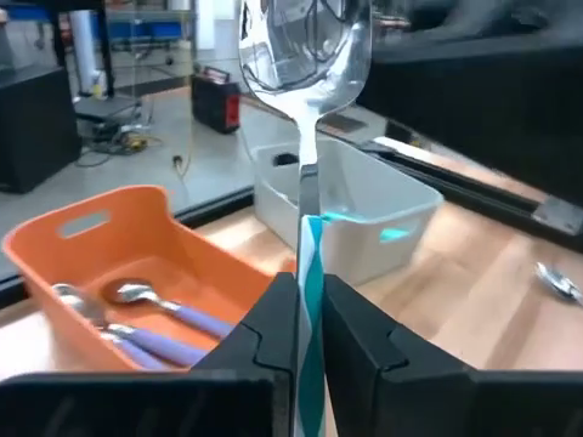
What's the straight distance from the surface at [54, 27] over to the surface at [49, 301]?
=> That's roughly 316.1 centimeters.
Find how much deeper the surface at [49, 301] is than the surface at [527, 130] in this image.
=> I'd say 13.6 centimeters.
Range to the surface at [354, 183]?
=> Roughly 51.5 centimeters.
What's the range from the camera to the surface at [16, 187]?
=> I'd estimate 199.7 centimeters.
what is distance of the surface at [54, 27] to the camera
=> 265.4 centimeters or so.
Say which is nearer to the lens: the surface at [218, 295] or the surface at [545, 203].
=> The surface at [218, 295] is nearer.
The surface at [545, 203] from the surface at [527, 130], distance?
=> approx 55.6 centimeters
